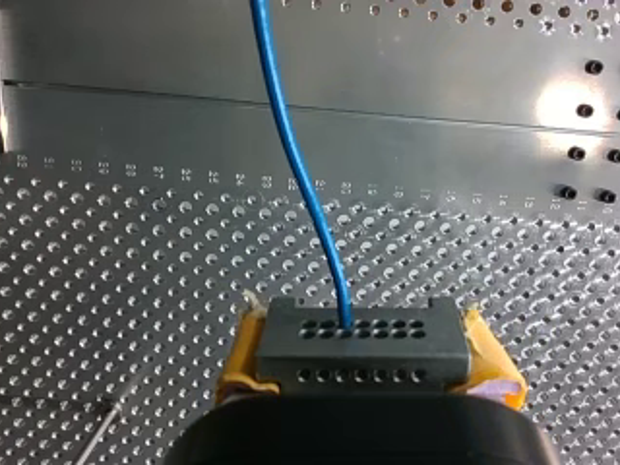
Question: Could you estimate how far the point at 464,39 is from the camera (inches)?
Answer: approx. 15.9 inches

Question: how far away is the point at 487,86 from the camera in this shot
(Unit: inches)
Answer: approx. 16.2 inches

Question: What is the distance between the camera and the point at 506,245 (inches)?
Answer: approx. 17.6 inches

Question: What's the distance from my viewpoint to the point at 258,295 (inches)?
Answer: approx. 18.4 inches

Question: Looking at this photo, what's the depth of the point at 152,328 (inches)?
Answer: approx. 19.0 inches

